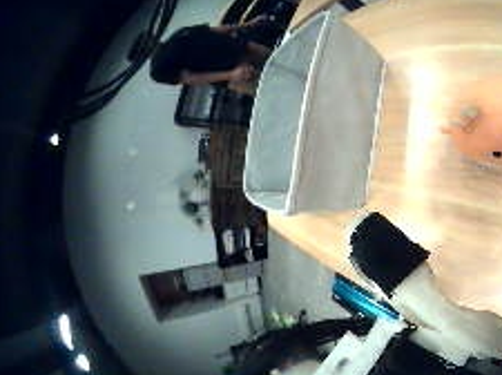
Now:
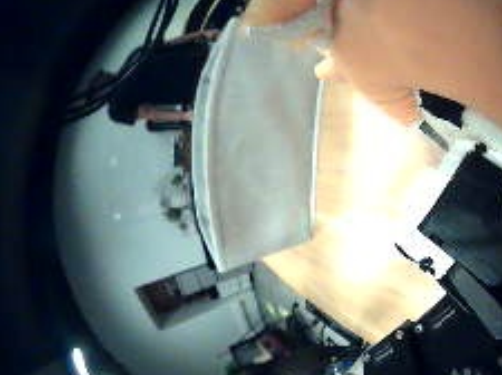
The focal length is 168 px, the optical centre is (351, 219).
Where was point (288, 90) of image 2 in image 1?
[363, 76]
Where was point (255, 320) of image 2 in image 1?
[258, 325]
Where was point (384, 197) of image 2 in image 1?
[439, 161]
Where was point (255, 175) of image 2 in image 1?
[335, 131]
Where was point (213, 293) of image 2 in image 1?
[218, 293]
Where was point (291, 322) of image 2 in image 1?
[296, 330]
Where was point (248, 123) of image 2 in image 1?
[337, 90]
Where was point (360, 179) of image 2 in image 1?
[417, 149]
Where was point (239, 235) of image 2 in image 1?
[313, 179]
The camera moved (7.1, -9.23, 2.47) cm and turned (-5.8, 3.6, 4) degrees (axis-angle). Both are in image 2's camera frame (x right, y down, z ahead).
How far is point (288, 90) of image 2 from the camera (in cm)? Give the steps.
Match in image 1: (363, 76)
Lens distortion: too large to triangulate
Depth by eye ≈ 18.0 cm
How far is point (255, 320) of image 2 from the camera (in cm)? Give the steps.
Match in image 1: (258, 325)
Lens distortion: too large to triangulate
Depth by eye ≈ 324.7 cm
